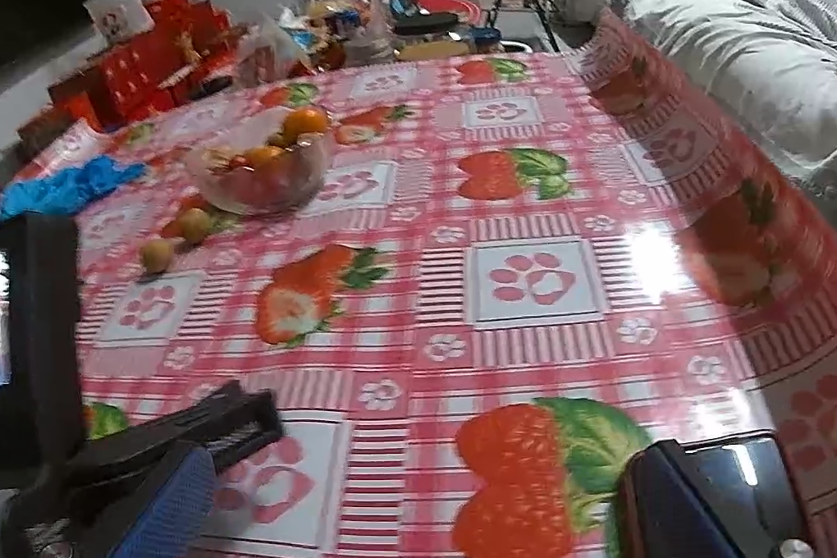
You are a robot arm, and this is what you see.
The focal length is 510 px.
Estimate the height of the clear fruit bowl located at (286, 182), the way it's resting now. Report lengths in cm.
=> It's 4.4 centimetres tall.
